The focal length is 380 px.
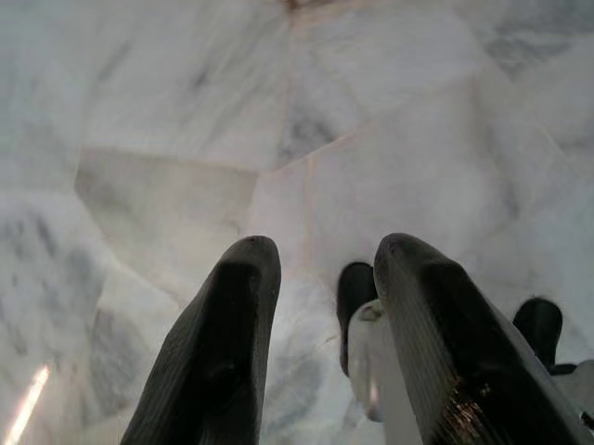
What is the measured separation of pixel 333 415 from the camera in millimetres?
670

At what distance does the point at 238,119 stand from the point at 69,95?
402 millimetres

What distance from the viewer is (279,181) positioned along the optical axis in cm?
68.7

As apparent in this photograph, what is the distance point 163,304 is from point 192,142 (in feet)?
1.012

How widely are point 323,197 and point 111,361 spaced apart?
0.505 meters

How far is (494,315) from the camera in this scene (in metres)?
0.064

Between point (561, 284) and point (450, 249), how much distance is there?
0.636ft

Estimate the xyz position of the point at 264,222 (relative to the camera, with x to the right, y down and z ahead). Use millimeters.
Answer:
(-66, -4, 688)

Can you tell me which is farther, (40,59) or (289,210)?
(40,59)

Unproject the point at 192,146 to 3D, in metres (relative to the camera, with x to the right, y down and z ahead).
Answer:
(-0.203, -0.147, 0.705)

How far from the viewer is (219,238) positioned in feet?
2.280

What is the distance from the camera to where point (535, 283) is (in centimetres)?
64.6

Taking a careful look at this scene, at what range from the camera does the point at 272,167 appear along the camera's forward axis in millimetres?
689

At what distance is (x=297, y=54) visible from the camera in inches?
27.22

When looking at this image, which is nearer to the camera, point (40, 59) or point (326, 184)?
point (326, 184)

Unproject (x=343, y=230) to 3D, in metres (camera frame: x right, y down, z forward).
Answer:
(0.076, 0.011, 0.676)

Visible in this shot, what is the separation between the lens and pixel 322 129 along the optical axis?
26.90 inches

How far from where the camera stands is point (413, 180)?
66.9 cm

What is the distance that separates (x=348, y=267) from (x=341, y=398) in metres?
0.233

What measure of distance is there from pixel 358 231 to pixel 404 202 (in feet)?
0.312
